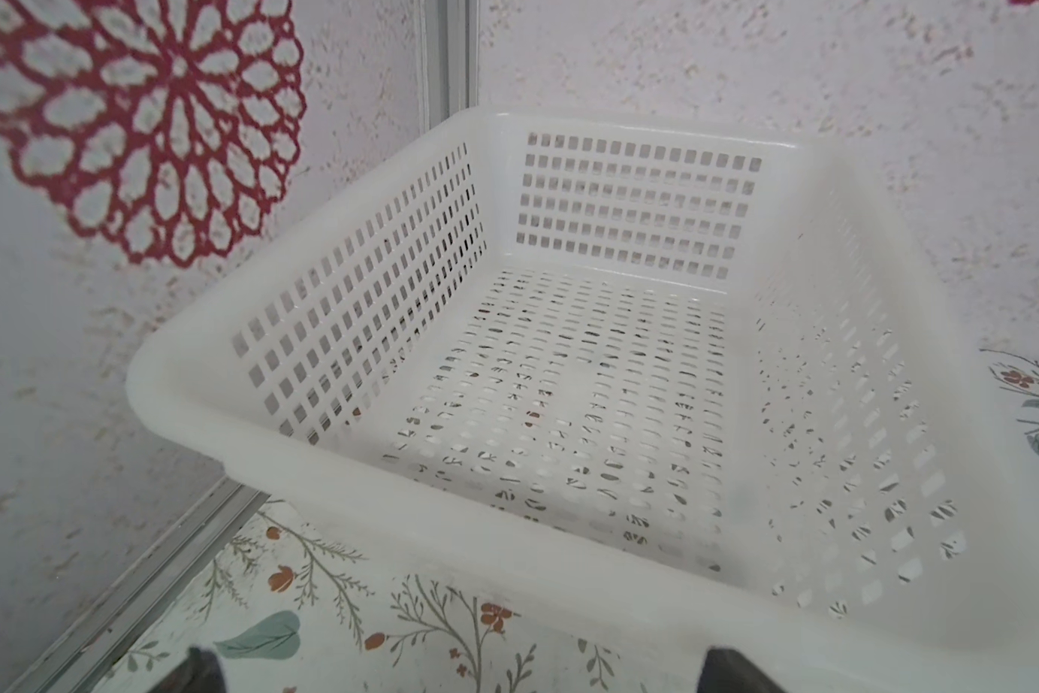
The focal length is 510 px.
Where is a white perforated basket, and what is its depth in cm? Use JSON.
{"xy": [416, 515], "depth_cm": 13.0}
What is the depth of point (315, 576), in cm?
22.5
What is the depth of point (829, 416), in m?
0.22
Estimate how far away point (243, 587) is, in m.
0.22
